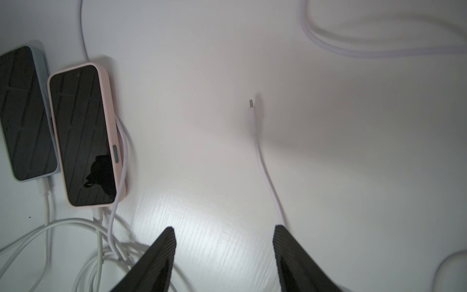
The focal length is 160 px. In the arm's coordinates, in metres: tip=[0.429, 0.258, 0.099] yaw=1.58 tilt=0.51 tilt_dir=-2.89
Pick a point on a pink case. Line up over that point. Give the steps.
Pink case: at (107, 104)
Where the gripper would land: (236, 194)
Error right in the picture ≈ -0.152 m
Error up in the picture ≈ 0.093 m
Picture right, in the arm's axes = (cos(yaw), sin(yaw)) = (cos(1.58), sin(1.58)) = (-0.009, 1.000)
Picture up, in the arm's axes = (-sin(yaw), cos(yaw)) = (-1.000, -0.009)
Move = error right × picture right + error up × picture up = -0.152 × (-0.009, 1.000) + 0.093 × (-1.000, -0.009) = (-0.092, -0.153) m
New position = tip + move = (0.429, 0.258) + (-0.092, -0.153) = (0.337, 0.105) m
Length of the move = √((-0.092)² + (-0.153)²) = 0.179 m
Lined up already (within 0.02 m)? 0.179 ≥ 0.02, so no
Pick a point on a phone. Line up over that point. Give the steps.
Phone: at (83, 116)
Where the gripper would land: (236, 194)
Error right in the picture ≈ -0.182 m
Error up in the picture ≈ 0.082 m
Picture right, in the arm's axes = (cos(yaw), sin(yaw)) = (cos(1.58), sin(1.58)) = (-0.009, 1.000)
Picture up, in the arm's axes = (-sin(yaw), cos(yaw)) = (-1.000, -0.009)
Move = error right × picture right + error up × picture up = -0.182 × (-0.009, 1.000) + 0.082 × (-1.000, -0.009) = (-0.080, -0.183) m
New position = tip + move = (0.429, 0.258) + (-0.080, -0.183) = (0.349, 0.075) m
Length of the move = √((-0.080)² + (-0.183)²) = 0.200 m
Lined up already (within 0.02 m)? 0.200 ≥ 0.02, so no
